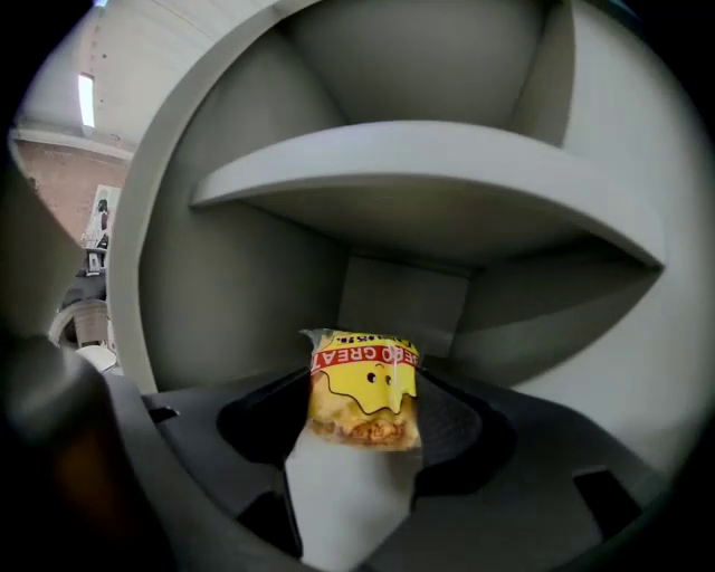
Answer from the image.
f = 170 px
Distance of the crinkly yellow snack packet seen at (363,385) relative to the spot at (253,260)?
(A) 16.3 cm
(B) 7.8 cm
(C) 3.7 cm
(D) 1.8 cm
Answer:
A
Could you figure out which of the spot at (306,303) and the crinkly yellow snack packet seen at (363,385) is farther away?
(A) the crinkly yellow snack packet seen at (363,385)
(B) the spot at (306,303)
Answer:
B
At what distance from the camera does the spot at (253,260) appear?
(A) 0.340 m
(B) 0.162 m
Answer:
B
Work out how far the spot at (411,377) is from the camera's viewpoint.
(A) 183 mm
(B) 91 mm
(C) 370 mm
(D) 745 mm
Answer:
B
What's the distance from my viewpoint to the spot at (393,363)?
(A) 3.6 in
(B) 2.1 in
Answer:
A
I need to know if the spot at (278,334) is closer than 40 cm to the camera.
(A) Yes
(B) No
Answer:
A
